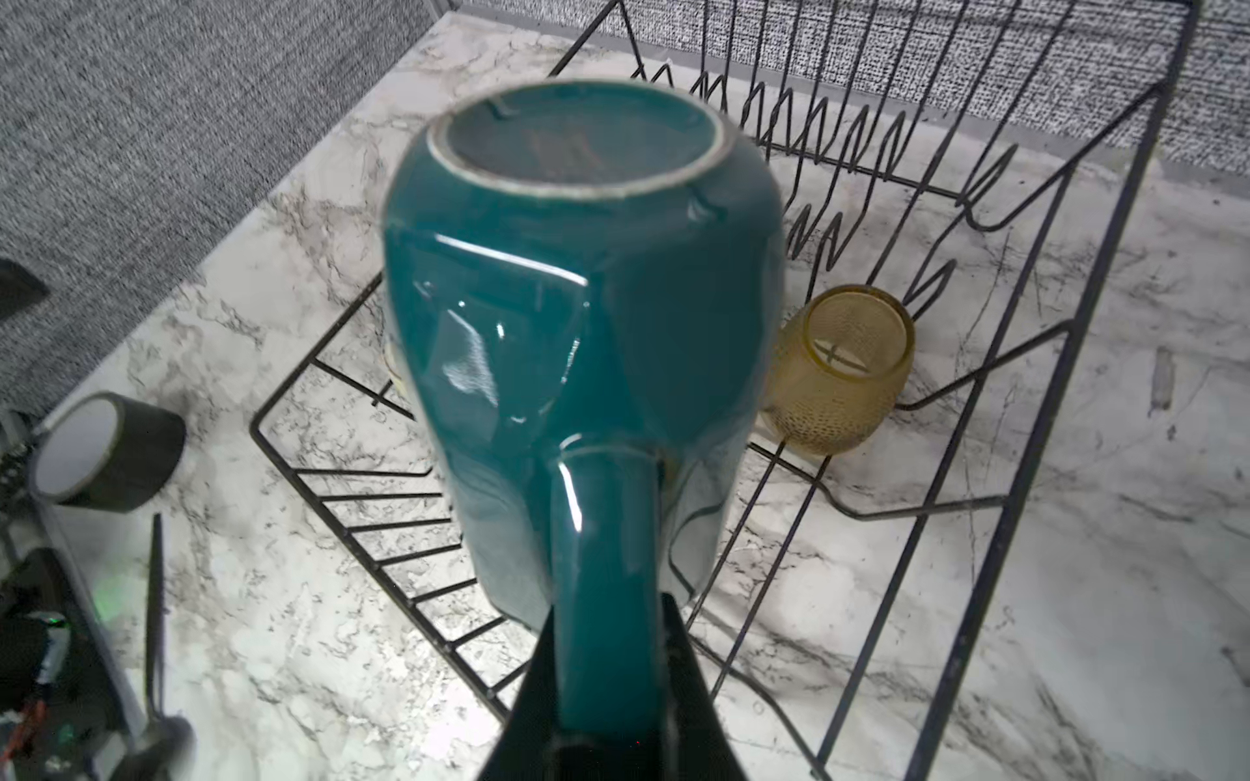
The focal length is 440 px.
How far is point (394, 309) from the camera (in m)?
0.072
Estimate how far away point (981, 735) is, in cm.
22.1
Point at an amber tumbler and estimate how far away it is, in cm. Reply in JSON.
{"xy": [861, 351], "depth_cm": 21.3}
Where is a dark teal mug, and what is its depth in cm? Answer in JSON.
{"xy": [518, 229], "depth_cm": 6.5}
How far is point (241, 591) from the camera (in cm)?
34.6
